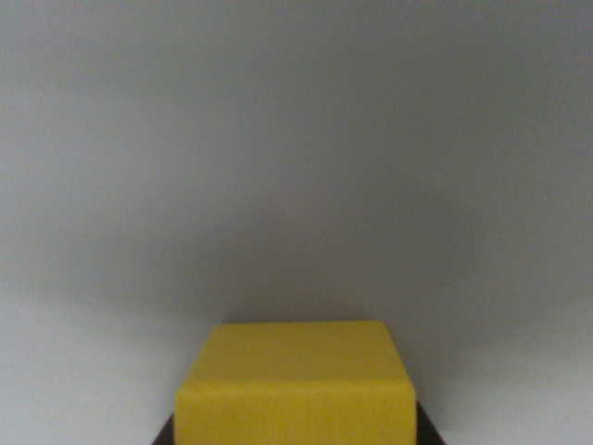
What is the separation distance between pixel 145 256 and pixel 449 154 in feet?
0.256

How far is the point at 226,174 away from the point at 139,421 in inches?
2.61

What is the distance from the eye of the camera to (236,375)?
4.15 inches

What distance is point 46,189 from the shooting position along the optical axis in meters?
0.138

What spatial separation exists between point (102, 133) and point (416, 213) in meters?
0.078

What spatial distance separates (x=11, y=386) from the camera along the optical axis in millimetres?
143

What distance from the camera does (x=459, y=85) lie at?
5.28 inches

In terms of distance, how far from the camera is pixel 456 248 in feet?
0.456

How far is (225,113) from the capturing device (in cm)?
13.5

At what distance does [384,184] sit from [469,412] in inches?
2.42

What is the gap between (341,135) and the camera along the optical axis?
0.445ft

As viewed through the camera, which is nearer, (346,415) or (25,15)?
(346,415)

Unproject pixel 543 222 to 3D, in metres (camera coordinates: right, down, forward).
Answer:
(0.059, -0.001, 0.138)

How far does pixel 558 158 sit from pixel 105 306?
0.379 ft

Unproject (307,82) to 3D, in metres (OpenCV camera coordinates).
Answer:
(0.002, -0.034, 0.134)

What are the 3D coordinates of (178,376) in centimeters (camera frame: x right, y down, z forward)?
(-3.1, 3.7, 14.3)

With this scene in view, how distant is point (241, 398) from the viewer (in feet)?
0.326

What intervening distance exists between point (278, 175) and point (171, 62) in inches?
1.43

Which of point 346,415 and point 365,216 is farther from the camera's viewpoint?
point 365,216

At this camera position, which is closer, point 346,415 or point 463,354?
point 346,415

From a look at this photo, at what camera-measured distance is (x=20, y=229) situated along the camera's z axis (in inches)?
5.46
